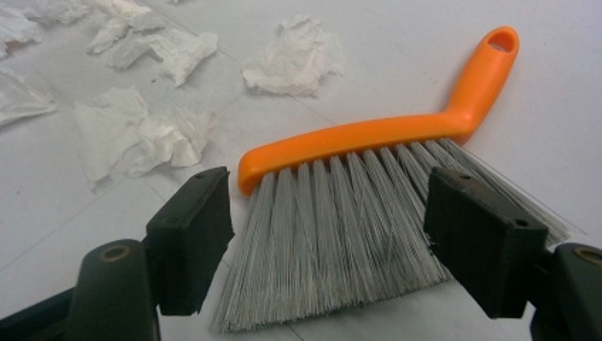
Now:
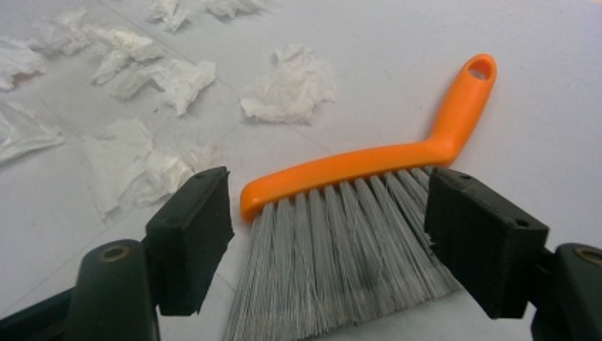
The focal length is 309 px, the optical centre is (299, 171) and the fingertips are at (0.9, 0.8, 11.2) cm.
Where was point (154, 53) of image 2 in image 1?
[153, 23]
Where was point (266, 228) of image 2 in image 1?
[265, 199]
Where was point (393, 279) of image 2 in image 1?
[405, 256]
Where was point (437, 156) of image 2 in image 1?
[454, 128]
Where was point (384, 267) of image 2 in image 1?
[394, 244]
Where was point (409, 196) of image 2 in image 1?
[422, 169]
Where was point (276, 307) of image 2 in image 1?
[273, 283]
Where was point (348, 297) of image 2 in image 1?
[354, 274]
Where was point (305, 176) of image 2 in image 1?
[309, 146]
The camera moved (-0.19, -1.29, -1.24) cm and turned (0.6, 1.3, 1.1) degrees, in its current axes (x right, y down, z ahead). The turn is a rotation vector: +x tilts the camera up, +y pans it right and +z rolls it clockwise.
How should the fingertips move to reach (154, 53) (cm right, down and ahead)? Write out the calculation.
Match in image 1: (153, 23)
Lens distortion: small
With the camera's turn undone = (153, 23) rotated by (-0.6, -1.3, -1.1) degrees = (142, 28)
Shift in y = 28 − 53 = -25 px
Pixels from centre = 28 − 171 = -143 px
Depth = (focal length × move down − pixels from centre × move ahead) / shift = (309 × (-1.29) − (-143) × (-1.24)) / (-25) = (-398.61 − 177.32) / (-25) = -575.93 / (-25) = 23.0 cm
Right of the camera ≈ -10.9 cm
Down from the camera ≈ -8.9 cm
From the fingertips = (right, down, depth) − fingertips = (-10.9, -8.9, 23.0) − (0.9, 0.8, 11.2) = (-11.8, -9.7, 11.8) cm
Between the fingers? no
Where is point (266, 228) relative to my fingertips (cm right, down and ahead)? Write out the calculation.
Match in image 1: (265, 199)
Lens distortion: small
With the camera's turn undone = (265, 199) rotated by (-0.6, -1.3, -1.1) degrees = (258, 203)
Shift in y = 203 − 228 = -25 px
Pixels from centre = 203 − 171 = 32 px
Depth = (focal length × move down − pixels from centre × move ahead) / shift = (309 × (-1.29) − 32 × (-1.24)) / (-25) = (-398.61 − (-39.68)) / (-25) = -358.93 / (-25) = 14.4 cm
Right of the camera = (x − centre x) × depth / focal length = (266 − 299) × 14.4 / 309 = -1.5 cm
Down from the camera = (y − centre y) × depth / focal length = (228 − 171) × 14.4 / 309 = 2.7 cm
From the fingertips = (right, down, depth) − fingertips = (-1.5, 2.7, 14.4) − (0.9, 0.8, 11.2) = (-2.4, 1.9, 3.2) cm
Between the fingers? no
